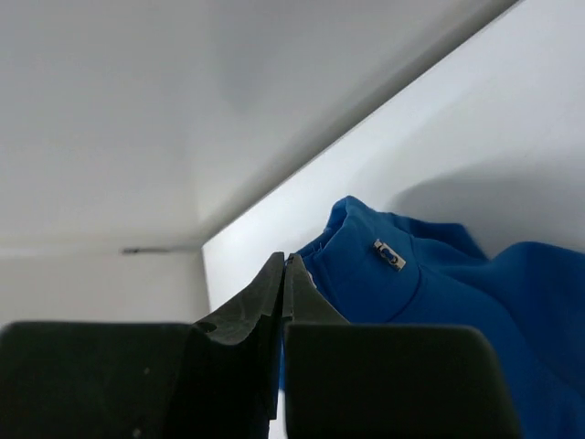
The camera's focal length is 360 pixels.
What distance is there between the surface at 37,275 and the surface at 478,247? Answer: 835 millimeters
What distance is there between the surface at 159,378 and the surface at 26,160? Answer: 552 millimeters
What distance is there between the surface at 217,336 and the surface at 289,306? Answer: 27 millimeters
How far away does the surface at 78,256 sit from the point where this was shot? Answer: 803 millimeters
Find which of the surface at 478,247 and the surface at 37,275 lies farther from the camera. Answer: The surface at 37,275
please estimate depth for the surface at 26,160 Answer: 456 millimeters
